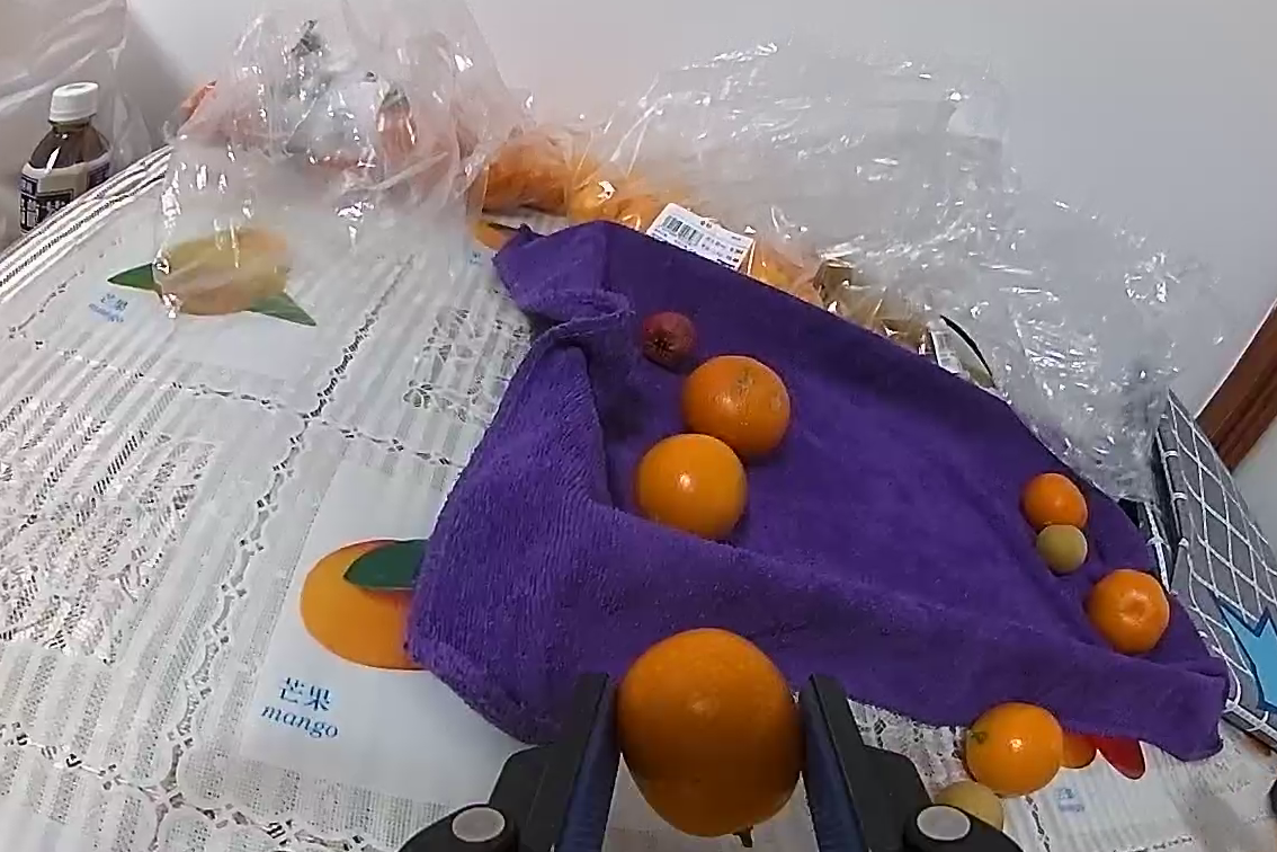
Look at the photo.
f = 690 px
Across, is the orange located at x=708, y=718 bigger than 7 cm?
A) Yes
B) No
B) No
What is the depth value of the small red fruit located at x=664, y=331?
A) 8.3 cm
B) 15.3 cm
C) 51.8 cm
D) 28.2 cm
D) 28.2 cm
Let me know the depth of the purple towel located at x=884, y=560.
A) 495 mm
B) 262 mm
B) 262 mm
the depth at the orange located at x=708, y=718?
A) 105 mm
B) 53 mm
A) 105 mm
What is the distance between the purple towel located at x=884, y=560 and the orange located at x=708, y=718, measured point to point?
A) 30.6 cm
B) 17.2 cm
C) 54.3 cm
B) 17.2 cm
